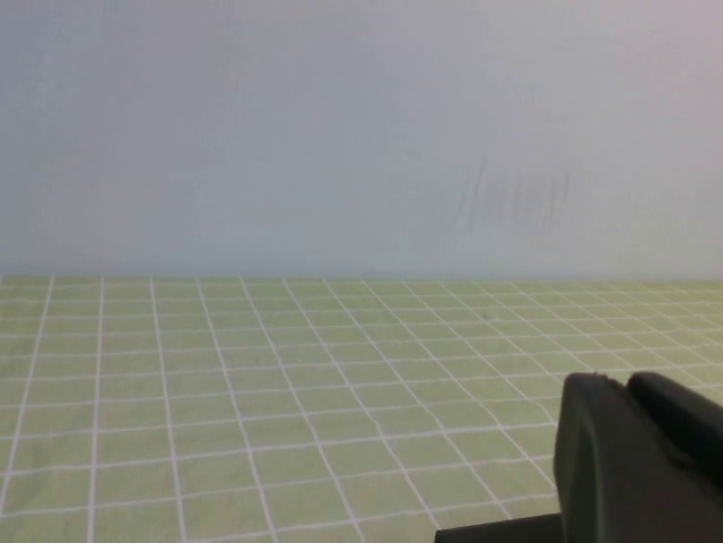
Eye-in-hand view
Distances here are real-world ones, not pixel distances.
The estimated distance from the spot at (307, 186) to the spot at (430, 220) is 169mm.
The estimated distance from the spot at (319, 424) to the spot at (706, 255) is 763mm.
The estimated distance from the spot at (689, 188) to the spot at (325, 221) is 528mm.
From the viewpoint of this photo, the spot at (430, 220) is 866mm away.
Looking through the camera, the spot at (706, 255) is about 1026mm away.
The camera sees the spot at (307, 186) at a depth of 800mm.
